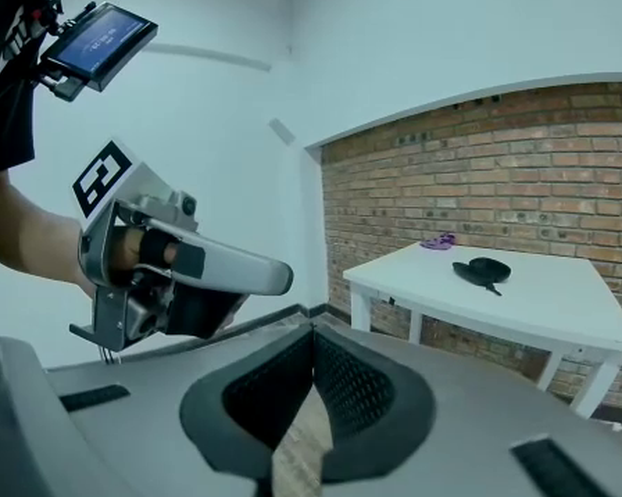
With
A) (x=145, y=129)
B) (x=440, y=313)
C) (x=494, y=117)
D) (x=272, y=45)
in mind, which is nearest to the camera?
(x=440, y=313)

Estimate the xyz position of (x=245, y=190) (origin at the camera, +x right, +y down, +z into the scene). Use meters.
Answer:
(-0.491, -0.420, 1.469)

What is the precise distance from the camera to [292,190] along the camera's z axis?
1.616m

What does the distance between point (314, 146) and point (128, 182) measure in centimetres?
155.8

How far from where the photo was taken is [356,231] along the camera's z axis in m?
1.457

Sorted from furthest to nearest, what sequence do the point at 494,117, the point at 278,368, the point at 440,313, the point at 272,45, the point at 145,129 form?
the point at 272,45, the point at 145,129, the point at 494,117, the point at 440,313, the point at 278,368

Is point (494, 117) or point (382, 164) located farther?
point (382, 164)

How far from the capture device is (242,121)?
1341 mm

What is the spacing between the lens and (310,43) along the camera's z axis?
1177mm

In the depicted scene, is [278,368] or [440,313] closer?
[278,368]

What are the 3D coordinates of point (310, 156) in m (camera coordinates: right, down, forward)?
(-0.006, -0.738, 1.572)

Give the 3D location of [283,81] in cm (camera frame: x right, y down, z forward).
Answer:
(-23.4, -139.8, 142.5)

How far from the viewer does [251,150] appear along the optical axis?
1.436m

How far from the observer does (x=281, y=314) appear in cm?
181.4

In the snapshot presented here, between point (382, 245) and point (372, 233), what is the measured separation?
10.1 centimetres

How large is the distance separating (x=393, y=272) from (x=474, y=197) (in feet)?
1.886

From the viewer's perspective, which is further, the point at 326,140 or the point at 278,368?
the point at 326,140

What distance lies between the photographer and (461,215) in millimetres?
876

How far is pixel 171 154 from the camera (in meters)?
1.121

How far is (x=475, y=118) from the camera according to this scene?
27.44 inches

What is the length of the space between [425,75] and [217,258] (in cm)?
113.3

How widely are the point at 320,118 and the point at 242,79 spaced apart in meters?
0.705

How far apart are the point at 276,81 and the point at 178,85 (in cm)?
78.6
